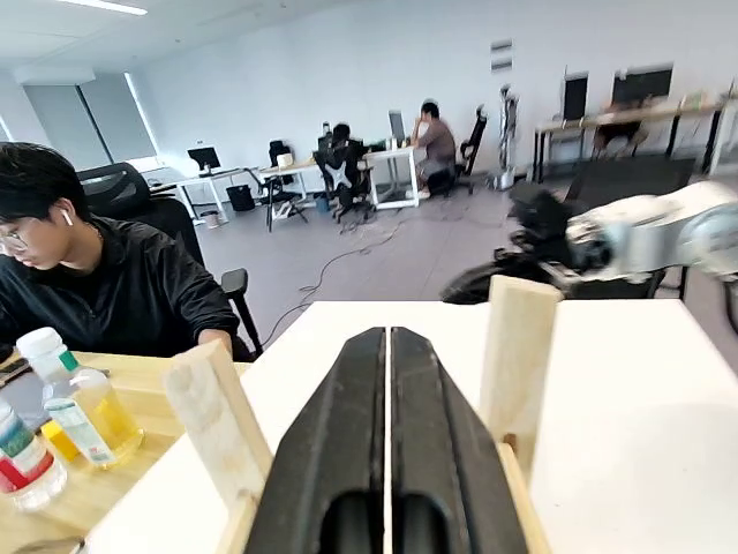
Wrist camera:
<question>How far off is the spot at (548, 308) from whoever took this picture in inches?</question>
<answer>4.5</answer>
<question>For this image, determine the depth of the spot at (543, 292). In inches, please.</question>
<answer>4.4</answer>
<question>Depth of the spot at (720, 202) from the viewer in inches?</question>
<answer>11.5</answer>
